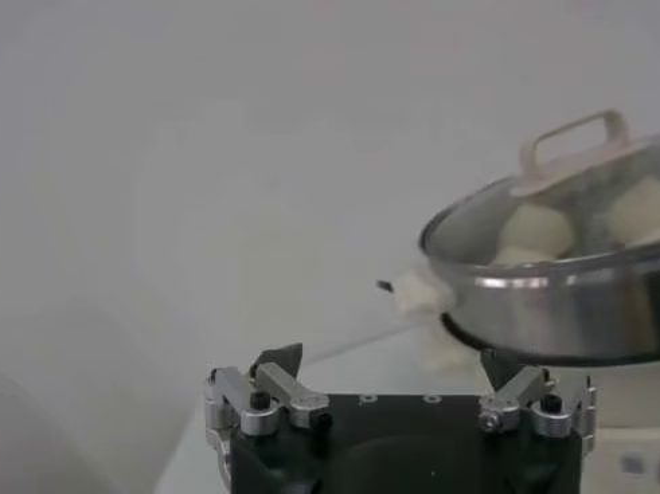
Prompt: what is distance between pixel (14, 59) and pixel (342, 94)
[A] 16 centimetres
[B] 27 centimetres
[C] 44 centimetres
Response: C

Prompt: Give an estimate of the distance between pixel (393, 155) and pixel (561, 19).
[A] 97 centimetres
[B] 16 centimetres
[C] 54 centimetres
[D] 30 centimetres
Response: D

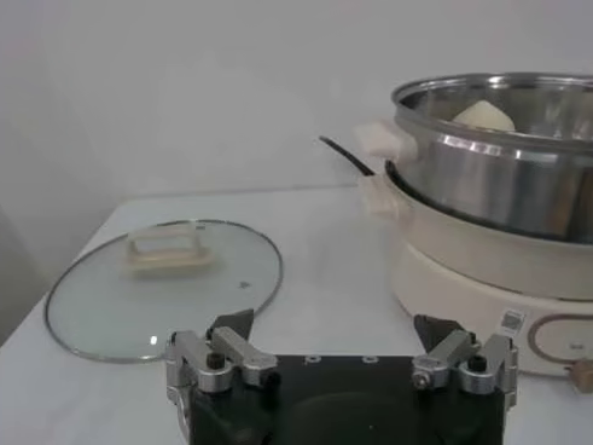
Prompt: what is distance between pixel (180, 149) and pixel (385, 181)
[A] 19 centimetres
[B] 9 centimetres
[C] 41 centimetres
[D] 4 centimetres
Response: C

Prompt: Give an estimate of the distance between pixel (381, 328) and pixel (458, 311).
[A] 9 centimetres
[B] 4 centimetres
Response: A

